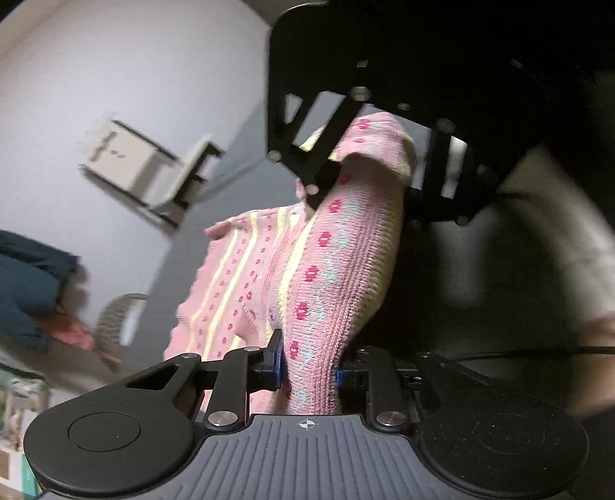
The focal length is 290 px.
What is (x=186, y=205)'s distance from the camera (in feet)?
4.005

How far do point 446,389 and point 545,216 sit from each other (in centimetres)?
18.6

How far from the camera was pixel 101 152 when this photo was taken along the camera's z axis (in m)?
1.198

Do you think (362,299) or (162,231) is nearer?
(362,299)

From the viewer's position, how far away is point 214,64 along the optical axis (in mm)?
1608

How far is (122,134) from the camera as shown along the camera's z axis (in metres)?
1.264

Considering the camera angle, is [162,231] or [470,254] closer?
[470,254]

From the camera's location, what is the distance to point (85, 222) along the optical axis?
1.230m

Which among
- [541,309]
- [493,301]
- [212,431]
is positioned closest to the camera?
[212,431]

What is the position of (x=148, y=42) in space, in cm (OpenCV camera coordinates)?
(-104.0, -146.4, 123.1)

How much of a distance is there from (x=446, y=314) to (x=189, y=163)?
1375 millimetres

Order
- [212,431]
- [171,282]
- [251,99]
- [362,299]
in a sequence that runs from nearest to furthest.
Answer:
1. [212,431]
2. [362,299]
3. [171,282]
4. [251,99]

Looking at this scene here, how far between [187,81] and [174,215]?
94.5 centimetres

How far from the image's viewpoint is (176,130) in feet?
5.045

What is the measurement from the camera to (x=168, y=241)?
1636mm

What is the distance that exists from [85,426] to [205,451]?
3.1 cm

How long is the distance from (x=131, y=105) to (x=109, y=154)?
356 mm

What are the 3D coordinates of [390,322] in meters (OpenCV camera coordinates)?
(0.065, 0.045, 0.213)

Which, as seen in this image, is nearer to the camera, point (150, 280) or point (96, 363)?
point (96, 363)

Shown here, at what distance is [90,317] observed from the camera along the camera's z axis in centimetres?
128.1

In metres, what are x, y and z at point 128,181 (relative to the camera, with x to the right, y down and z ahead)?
(-0.981, -0.459, 1.319)

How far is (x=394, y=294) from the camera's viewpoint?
0.731 ft

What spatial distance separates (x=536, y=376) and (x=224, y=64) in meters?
2.293
